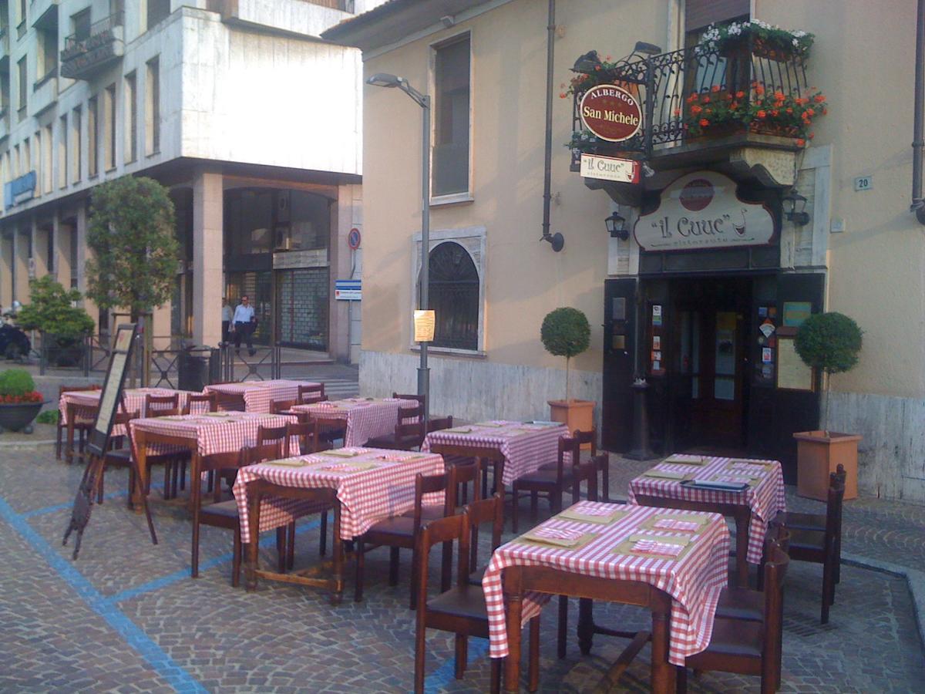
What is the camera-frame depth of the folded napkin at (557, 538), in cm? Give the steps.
Opposite edges: (525, 533), (582, 540)
Real span parallel to the image plane ≈ 26.6 cm
Apparent span = √((582 − 525)² + (540 − 533)²) = 57 px
Focal length ≈ 920 px
Depth = focal length × real span / apparent span = 920 × 26.6 / 57 = 429.3 cm
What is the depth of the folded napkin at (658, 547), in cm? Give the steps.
Opposite edges: (633, 546), (683, 550)
Real span parallel to the image plane ≈ 22.4 cm
Apparent span = √((683 − 633)² + (550 − 546)²) = 50 px
Depth = focal length × real span / apparent span = 920 × 22.4 / 50 = 412.2 cm
